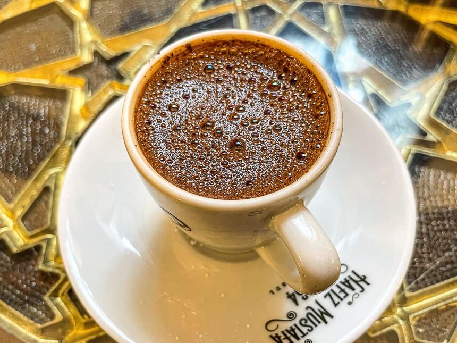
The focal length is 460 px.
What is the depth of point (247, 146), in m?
0.125
